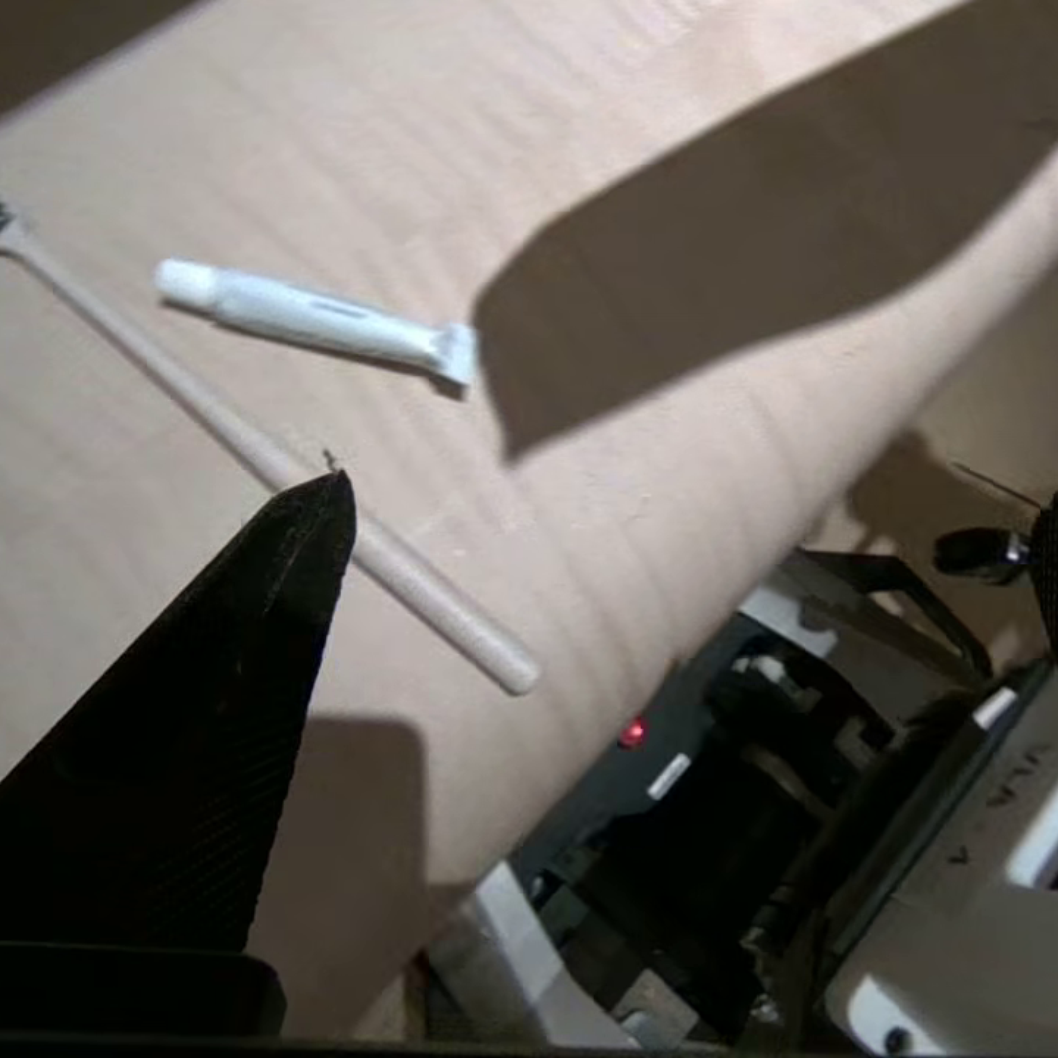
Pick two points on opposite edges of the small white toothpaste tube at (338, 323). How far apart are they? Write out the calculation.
Actual size: about 7.4 cm
Endpoints: (156, 276), (476, 359)
Apparent size = sqrt((476 - 156)^2 + (359 - 276)^2) = 331 px
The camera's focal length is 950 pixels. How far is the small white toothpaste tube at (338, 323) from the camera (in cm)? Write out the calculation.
Distance from the camera = focal length * actual size / apparent size = 950 * 7.4 / 331 = 21.2 cm
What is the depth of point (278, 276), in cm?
22.3
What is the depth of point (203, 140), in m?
0.223
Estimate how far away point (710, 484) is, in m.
0.250
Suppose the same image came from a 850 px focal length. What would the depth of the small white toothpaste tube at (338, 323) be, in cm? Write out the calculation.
Distance from the camera = focal length * actual size / apparent size = 850 * 7.4 / 331 = 19.0 cm
